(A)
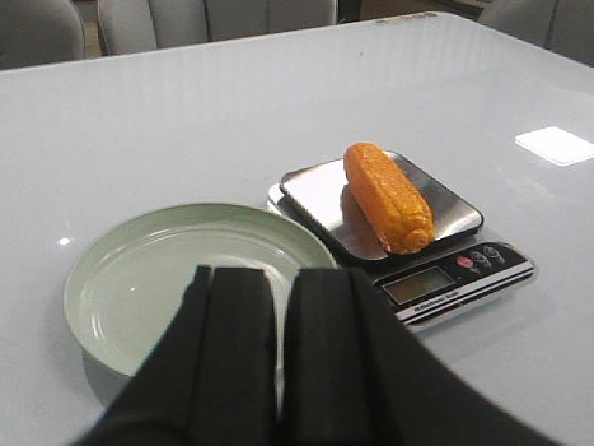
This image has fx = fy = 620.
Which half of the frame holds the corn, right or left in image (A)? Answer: right
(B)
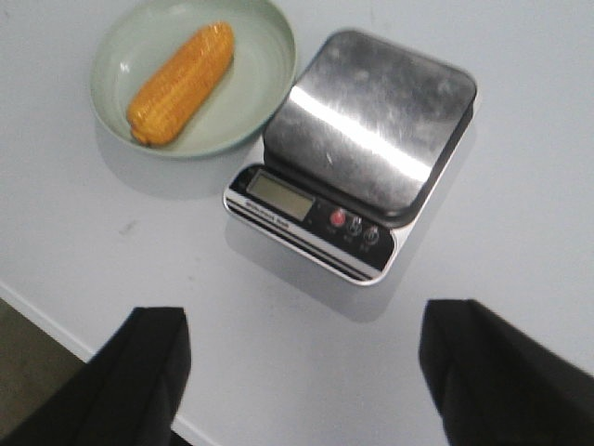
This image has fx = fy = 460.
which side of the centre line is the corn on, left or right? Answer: left
